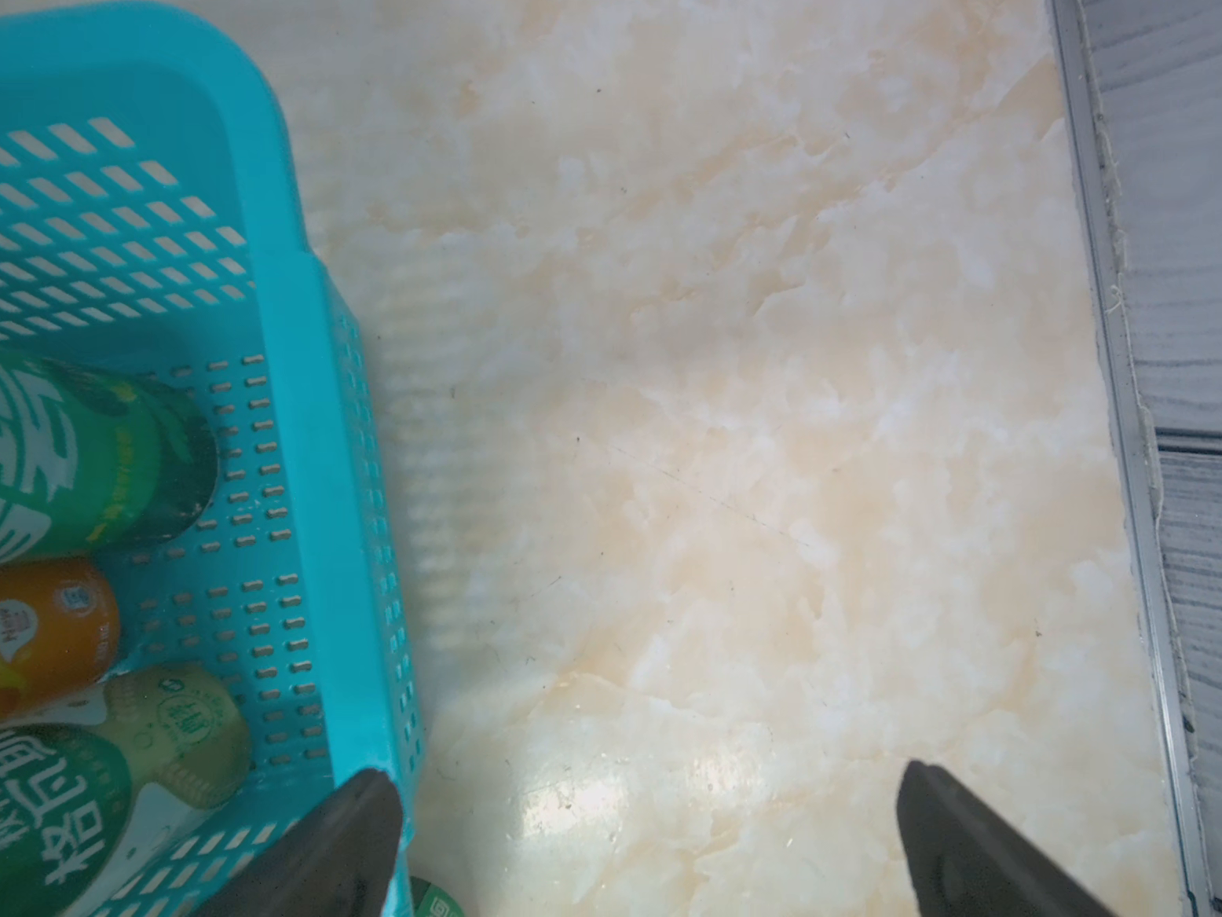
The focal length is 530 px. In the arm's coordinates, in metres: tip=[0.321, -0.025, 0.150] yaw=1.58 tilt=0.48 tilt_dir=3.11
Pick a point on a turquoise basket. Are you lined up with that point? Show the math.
Turquoise basket: at (109, 237)
Where the gripper would land: (648, 601)
Offset right in the image ≈ -0.181 m
Offset up in the image ≈ 0.125 m
Image right, in the arm's axes = (cos(yaw), sin(yaw)) = (cos(1.58), sin(1.58)) = (-0.009, 1.000)
Image up, in the arm's axes = (-sin(yaw), cos(yaw)) = (-1.000, -0.009)
Move = offset right × image right + offset up × image up = -0.181 × (-0.009, 1.000) + 0.125 × (-1.000, -0.009) = (-0.123, -0.182) m
Goal = tip + move = (0.321, -0.025) + (-0.123, -0.182) = (0.198, -0.207) m
Length of the move = √((-0.123)² + (-0.182)²) = 0.220 m
Lined up (within 0.02 m)? 0.220 ≥ 0.02, so no
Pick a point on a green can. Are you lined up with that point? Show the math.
Green can: at (62, 460)
Where the gripper would land: (648, 601)
Offset right in the image ≈ -0.179 m
Offset up in the image ≈ 0.055 m
Image right, in the arm's axes = (cos(yaw), sin(yaw)) = (cos(1.58), sin(1.58)) = (-0.009, 1.000)
Image up, in the arm's axes = (-sin(yaw), cos(yaw)) = (-1.000, -0.009)
Move = offset right × image right + offset up × image up = -0.179 × (-0.009, 1.000) + 0.055 × (-1.000, -0.009) = (-0.053, -0.179) m
Goal = tip + move = (0.321, -0.025) + (-0.053, -0.179) = (0.268, -0.204) m
Length of the move = √((-0.053)² + (-0.179)²) = 0.187 m
Lined up (within 0.02 m)? 0.187 ≥ 0.02, so no
